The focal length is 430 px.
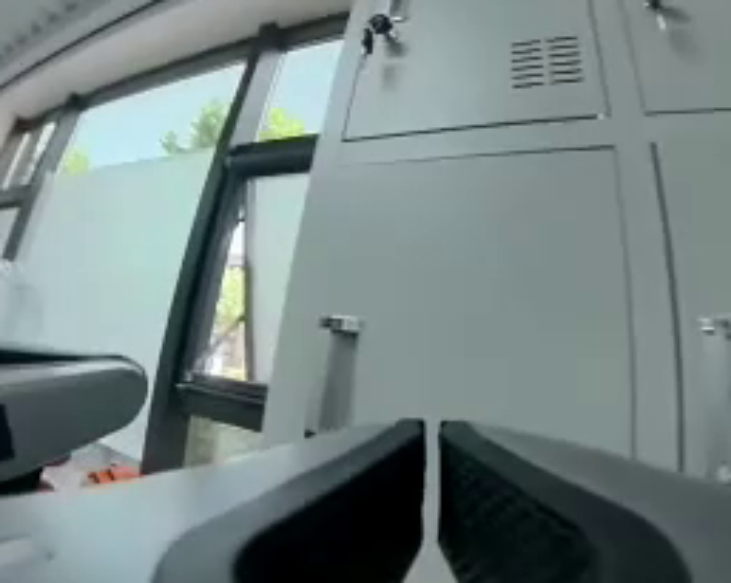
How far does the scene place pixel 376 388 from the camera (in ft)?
1.100

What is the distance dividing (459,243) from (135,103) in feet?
8.204

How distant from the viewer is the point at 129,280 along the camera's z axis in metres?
1.742

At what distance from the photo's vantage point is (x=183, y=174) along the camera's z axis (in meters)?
1.737

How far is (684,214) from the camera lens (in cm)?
25.8

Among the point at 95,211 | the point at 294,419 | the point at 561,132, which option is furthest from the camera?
the point at 95,211

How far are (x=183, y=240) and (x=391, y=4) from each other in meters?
1.406

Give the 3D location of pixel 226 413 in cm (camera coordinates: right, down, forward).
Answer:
(-41.8, 37.0, 129.4)

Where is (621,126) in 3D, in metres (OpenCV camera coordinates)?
(0.208, -0.131, 0.294)

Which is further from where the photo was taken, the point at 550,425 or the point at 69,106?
the point at 69,106

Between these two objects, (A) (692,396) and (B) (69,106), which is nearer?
(A) (692,396)

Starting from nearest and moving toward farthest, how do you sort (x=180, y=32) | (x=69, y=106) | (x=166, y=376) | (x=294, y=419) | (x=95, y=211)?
(x=294, y=419), (x=166, y=376), (x=180, y=32), (x=95, y=211), (x=69, y=106)

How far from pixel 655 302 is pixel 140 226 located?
195.2 centimetres

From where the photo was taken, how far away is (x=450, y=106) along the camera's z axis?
1.221 feet

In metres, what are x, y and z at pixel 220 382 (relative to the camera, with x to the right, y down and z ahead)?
(-0.450, 0.287, 1.344)

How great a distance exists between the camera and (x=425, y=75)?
1.296ft

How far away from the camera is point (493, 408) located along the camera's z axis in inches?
11.46

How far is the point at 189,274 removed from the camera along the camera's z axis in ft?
4.657

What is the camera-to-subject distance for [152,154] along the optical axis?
6.332 ft

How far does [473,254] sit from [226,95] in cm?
185.1

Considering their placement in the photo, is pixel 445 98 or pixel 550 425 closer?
pixel 550 425

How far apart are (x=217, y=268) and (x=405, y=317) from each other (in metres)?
1.259

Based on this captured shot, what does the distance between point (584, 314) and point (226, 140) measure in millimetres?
1534
